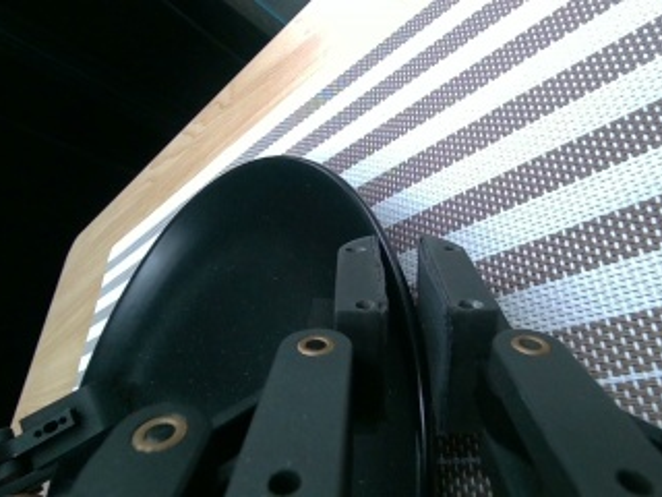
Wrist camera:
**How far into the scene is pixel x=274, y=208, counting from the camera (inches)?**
7.1 inches.

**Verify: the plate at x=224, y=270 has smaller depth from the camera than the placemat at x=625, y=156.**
No.

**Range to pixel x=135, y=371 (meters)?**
0.225 meters.

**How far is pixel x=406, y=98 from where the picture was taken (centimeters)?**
16.4 centimeters.

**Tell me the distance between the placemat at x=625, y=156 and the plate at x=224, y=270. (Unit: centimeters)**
15.8 centimeters.

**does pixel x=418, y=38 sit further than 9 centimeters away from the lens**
Yes.

